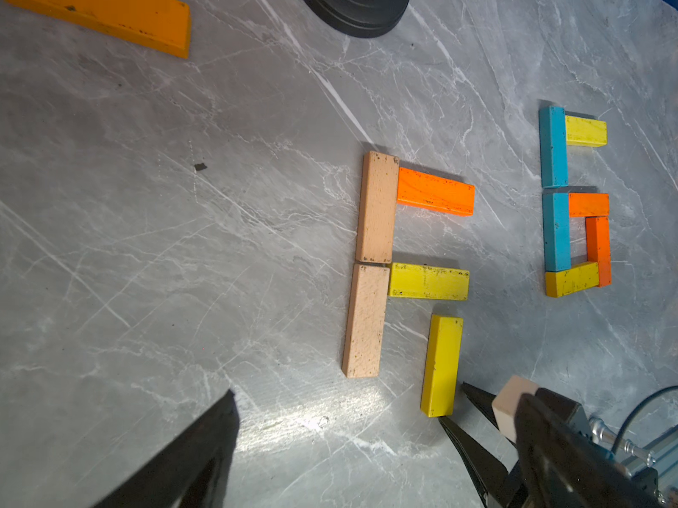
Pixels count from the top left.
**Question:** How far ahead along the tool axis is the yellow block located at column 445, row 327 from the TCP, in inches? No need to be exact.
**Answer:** 6 inches.

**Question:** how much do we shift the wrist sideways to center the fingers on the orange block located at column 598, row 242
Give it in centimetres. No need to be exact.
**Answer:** Right 30 centimetres.

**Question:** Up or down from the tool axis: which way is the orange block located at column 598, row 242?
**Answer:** Down.

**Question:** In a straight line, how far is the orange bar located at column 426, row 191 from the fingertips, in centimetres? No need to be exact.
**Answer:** 20 centimetres.

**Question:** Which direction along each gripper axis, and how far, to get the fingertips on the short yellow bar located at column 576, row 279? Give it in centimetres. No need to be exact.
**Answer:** Right 25 centimetres; down 11 centimetres; forward 24 centimetres.

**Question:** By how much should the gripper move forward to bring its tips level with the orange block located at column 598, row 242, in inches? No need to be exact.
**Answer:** 11 inches.

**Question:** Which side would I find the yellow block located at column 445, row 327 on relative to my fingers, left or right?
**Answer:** Right.

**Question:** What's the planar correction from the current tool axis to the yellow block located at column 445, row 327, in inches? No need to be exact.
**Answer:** Right 3 inches; down 4 inches.

